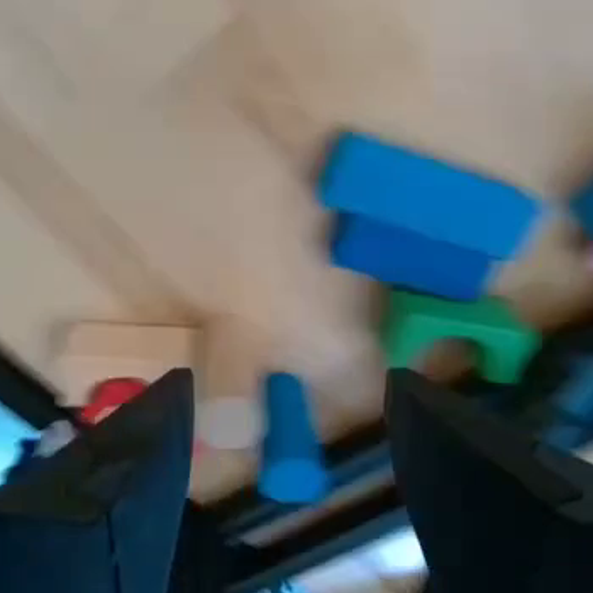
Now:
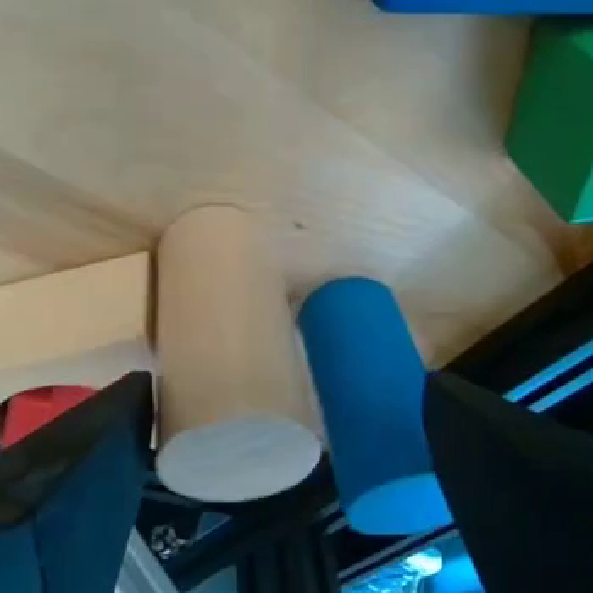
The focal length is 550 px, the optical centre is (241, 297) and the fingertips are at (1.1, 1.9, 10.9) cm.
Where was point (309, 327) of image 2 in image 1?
[270, 389]
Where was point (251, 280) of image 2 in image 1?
[245, 359]
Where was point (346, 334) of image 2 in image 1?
[283, 397]
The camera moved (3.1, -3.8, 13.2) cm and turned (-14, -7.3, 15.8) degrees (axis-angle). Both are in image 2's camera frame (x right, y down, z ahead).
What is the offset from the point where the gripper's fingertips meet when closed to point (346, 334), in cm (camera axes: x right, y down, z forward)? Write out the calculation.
Same point in image 1: (283, 397)
Lens distortion: small
Corrected for the turn = (283, 397) rotated by (14, 7.3, -15.8) degrees = (361, 239)
Shift in y = 239 - 334 = -95 px
Pixels from centre = 239 - 297 = -58 px
Depth = (focal length · move down - pixels from centre · move ahead) / shift = (550 · (-3.8) - (-58) · 13.2) / (-95) = (-2090 - (-765.6)) / (-95) = -1324.4 / (-95) = 13.9 cm
Right of the camera = (x - centre x) · depth / focal length = (346 - 241) · 13.9 / 550 = 2.7 cm
Down from the camera = (y - centre y) · depth / focal length = (334 - 297) · 13.9 / 550 = 0.9 cm
From the fingertips = (right, down, depth) - fingertips = (2.7, 0.9, 13.9) - (1.1, 1.9, 10.9) = (1.6, -1.0, 3.0) cm
Between the fingers? no
